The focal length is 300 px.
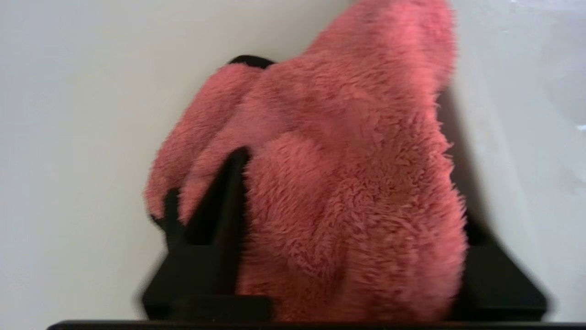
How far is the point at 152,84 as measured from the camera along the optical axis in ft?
0.546

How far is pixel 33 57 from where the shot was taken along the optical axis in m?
0.164

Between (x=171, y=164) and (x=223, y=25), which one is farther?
(x=223, y=25)

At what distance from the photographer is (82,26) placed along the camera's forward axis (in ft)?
0.546

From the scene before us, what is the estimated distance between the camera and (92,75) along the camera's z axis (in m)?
0.165

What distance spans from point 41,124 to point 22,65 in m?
0.037

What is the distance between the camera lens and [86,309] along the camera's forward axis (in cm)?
14.4

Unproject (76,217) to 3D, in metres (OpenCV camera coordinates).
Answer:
(-0.112, 0.025, 0.151)

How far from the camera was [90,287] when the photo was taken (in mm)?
146

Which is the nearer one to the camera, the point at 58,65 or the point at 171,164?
the point at 171,164

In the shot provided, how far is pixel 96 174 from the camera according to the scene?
15.6 cm

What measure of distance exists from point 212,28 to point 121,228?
12.0 cm

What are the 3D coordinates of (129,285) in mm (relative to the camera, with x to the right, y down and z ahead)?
(-83, 59, 148)

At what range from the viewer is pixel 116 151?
0.525ft

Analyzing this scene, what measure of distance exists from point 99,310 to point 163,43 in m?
0.145

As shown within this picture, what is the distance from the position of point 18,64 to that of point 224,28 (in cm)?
11.5
